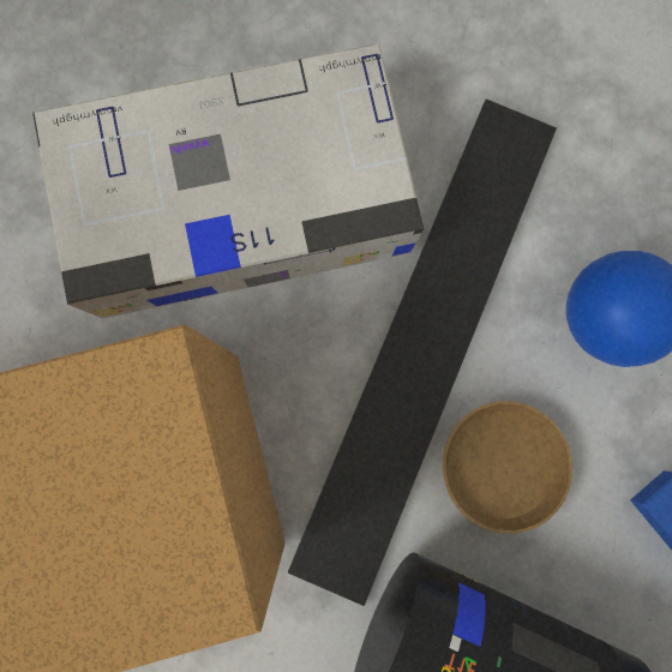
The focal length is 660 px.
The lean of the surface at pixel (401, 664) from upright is 88°.
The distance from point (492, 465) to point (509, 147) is 13.4 centimetres.
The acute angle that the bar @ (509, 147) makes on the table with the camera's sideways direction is 67°.
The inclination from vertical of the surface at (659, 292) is 82°.
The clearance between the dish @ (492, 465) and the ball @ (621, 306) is 2.9 centimetres.
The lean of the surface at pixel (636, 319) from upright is 66°.
